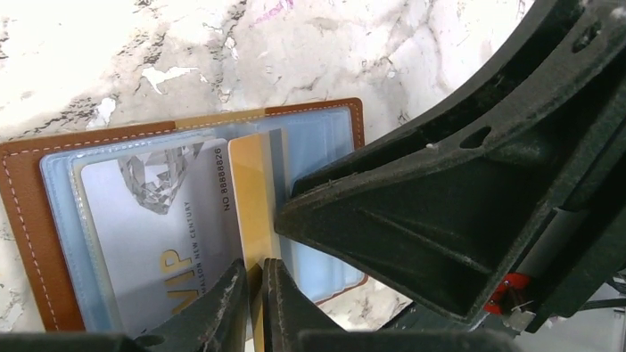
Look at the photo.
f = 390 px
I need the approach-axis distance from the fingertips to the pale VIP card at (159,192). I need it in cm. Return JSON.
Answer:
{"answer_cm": 1.6}
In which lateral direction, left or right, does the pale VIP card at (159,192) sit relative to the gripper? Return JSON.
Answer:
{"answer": "left"}
